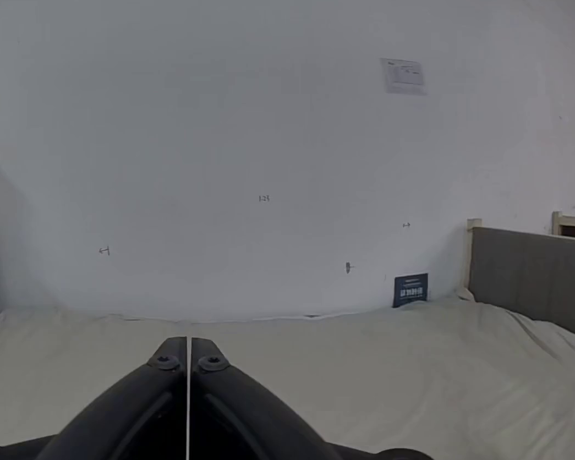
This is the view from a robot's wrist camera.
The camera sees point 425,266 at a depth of 126.3 cm.
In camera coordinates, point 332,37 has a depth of 110.3 cm.
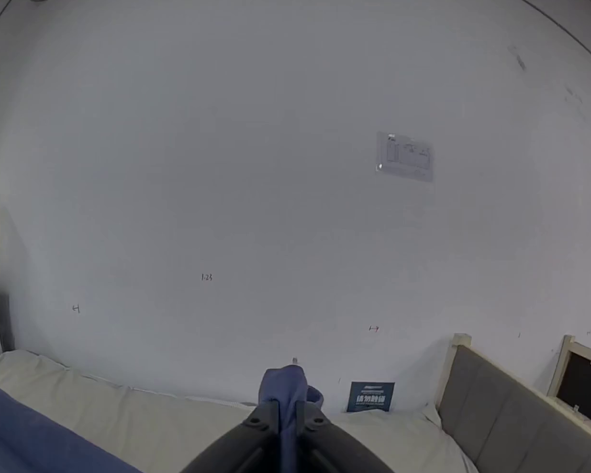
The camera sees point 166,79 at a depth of 92.8 cm.
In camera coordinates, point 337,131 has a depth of 92.4 cm.
